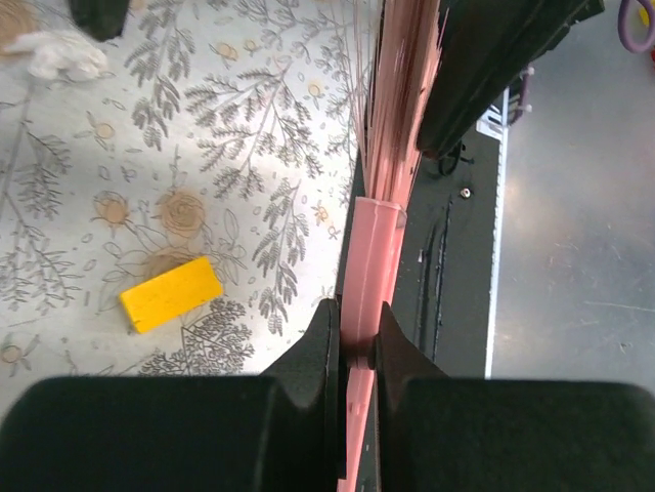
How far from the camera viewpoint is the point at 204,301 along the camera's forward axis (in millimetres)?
262

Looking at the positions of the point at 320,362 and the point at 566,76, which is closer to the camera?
the point at 320,362

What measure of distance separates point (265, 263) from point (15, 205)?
14.1cm

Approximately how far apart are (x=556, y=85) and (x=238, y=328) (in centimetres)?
43.9

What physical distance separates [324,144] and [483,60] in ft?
0.859

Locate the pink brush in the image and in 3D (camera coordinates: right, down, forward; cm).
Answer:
(388, 113), at (1.5, -3.3, 10.9)

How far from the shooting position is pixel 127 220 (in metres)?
0.273

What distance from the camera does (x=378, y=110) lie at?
11.0 cm

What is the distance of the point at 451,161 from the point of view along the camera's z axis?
38.7 cm

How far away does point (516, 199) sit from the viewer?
42.3 centimetres

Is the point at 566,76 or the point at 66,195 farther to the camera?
the point at 566,76

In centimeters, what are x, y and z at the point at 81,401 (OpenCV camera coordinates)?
(-1.8, 1.2, 3.5)

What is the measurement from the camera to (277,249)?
12.27 inches

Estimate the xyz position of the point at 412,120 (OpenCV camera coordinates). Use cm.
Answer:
(2.2, -3.2, 11.0)

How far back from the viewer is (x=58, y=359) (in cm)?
24.9

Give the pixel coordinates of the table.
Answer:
[23,205]

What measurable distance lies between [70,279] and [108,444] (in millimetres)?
258

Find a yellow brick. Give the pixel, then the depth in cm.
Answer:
(171,293), 25.4 cm

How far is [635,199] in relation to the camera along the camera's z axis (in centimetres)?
52.5
